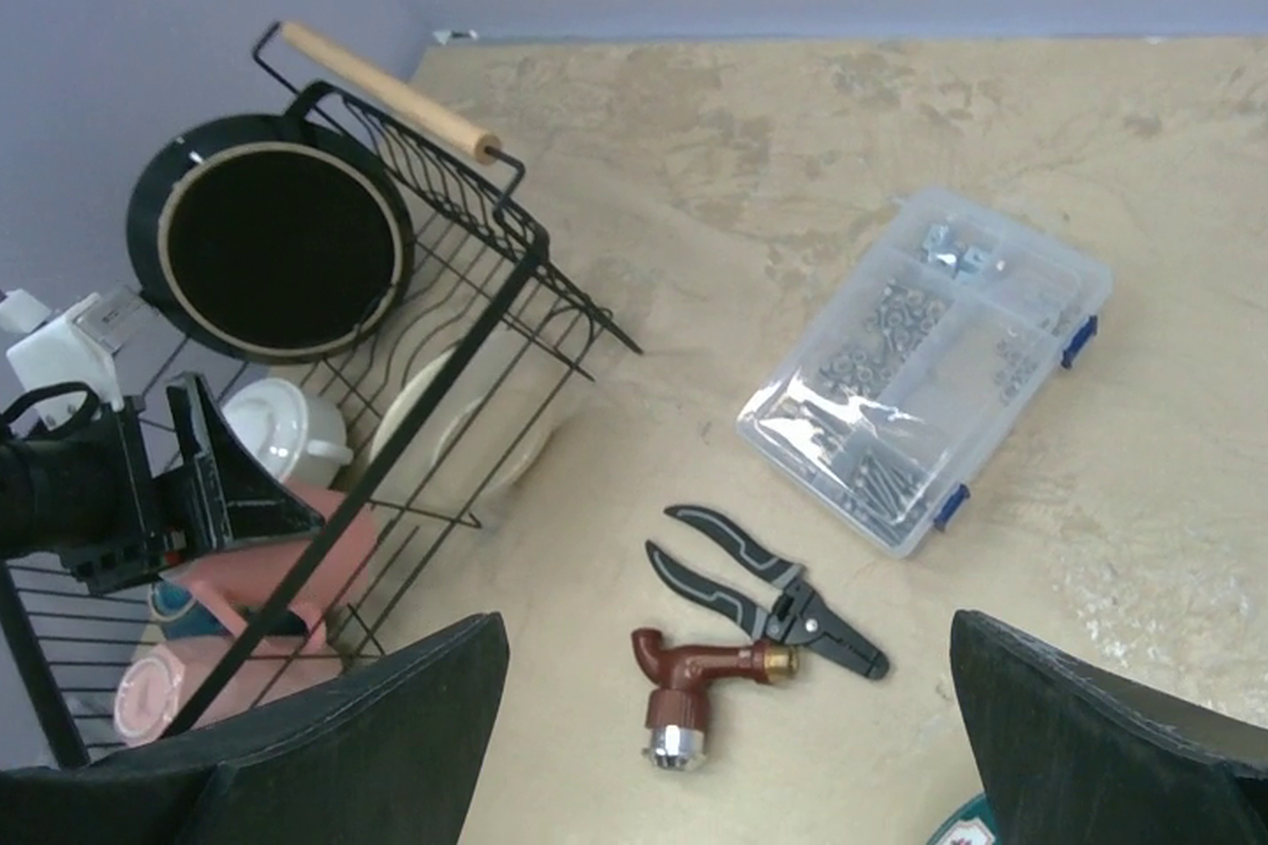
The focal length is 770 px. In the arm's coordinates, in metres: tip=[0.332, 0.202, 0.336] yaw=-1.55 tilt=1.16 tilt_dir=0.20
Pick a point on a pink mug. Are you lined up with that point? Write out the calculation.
Pink mug: at (229, 580)
Going straight down, the gripper lands at: (944, 701)
Error right in the picture ~ -0.396 m
Error up in the picture ~ 0.072 m
Picture right, in the arm's axes = (cos(yaw), sin(yaw)) = (cos(-1.55), sin(-1.55)) = (0.021, -1.000)
Picture up, in the arm's axes = (-sin(yaw), cos(yaw)) = (1.000, 0.021)
Move = error right * picture right + error up * picture up = -0.396 * (0.021, -1.000) + 0.072 * (1.000, 0.021) = (0.064, 0.398) m
Target = tip + move = (0.332, 0.202) + (0.064, 0.398) = (0.396, 0.600) m
Distance to move = sqrt(0.064**2 + 0.398**2) = 0.403 m
Lined up (within 0.02 m)? 0.403 >= 0.02, so no
